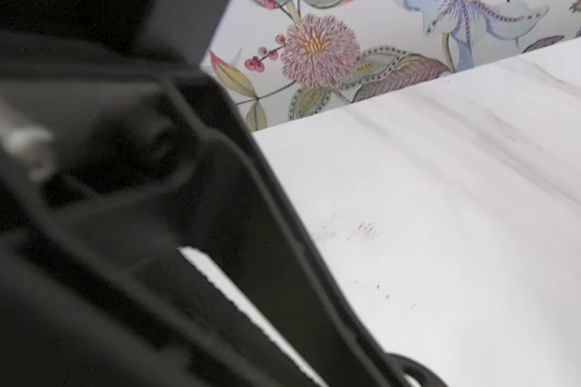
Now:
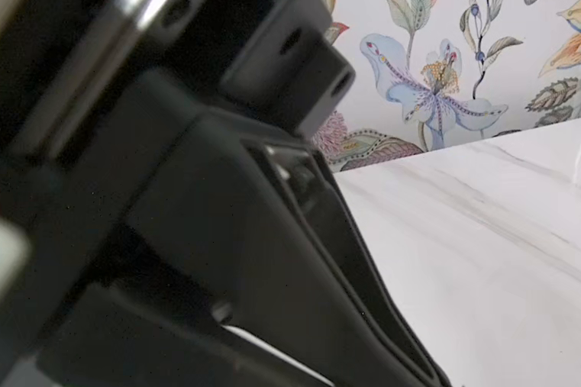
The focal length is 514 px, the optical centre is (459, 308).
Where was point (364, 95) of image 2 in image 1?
[377, 5]
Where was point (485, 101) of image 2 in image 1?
[522, 4]
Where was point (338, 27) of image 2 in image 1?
out of view
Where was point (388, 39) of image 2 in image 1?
out of view
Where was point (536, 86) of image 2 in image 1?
out of view
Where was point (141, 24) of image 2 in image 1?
out of view
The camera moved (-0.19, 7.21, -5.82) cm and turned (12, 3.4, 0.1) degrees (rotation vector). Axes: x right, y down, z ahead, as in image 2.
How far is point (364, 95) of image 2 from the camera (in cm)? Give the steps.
In image 1: (377, 5)
Lens distortion: small, but non-square pixels can throw off triangulation
Depth ≈ 68.3 cm
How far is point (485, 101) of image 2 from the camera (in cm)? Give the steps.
In image 1: (522, 4)
Lens distortion: small, but non-square pixels can throw off triangulation
Depth ≈ 76.3 cm
